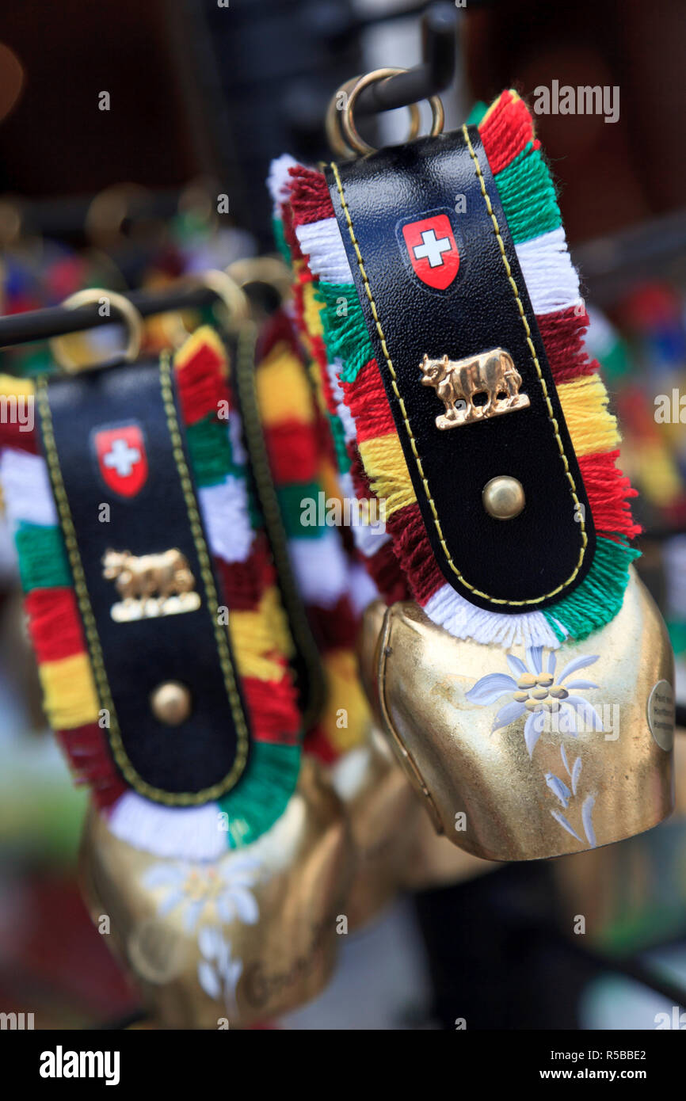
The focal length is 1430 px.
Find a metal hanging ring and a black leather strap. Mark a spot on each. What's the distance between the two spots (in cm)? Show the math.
Metal hanging ring: pixel (353, 96), depth ≈ 31.0 cm
Black leather strap: pixel (462, 333), depth ≈ 29.2 cm
Gap in the image plane ≈ 5.8 cm
Depth gap = 31.0 − 29.2 = 1.8 cm
Total distance = √(gap in the image plane² + depth gap²) = √(5.8² + 1.8²) = 6.1 cm
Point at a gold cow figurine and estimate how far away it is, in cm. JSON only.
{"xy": [474, 386], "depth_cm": 29.0}
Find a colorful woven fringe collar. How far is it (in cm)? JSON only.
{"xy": [375, 417], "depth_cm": 29.5}
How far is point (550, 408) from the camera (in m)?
0.29
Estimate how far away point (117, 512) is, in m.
0.33
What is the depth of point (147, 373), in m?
0.33
